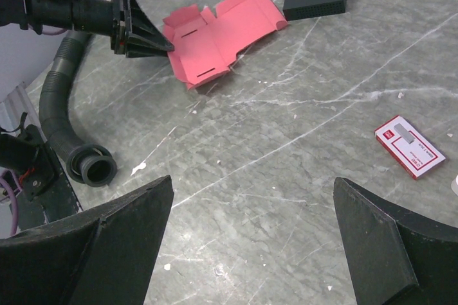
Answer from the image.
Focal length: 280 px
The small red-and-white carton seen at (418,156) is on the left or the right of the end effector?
Right.

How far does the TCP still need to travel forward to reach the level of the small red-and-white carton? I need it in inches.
4.4 in.

